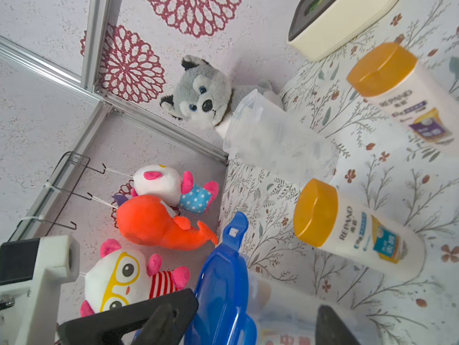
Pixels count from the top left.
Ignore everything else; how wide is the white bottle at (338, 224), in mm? Probably around 38 mm.
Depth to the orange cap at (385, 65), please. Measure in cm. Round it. The depth is 17 cm.
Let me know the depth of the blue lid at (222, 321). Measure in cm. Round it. Close to 16 cm.
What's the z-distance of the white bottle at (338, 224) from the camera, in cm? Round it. 18 cm from the camera.
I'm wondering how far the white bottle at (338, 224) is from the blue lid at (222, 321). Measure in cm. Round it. That's roughly 10 cm.
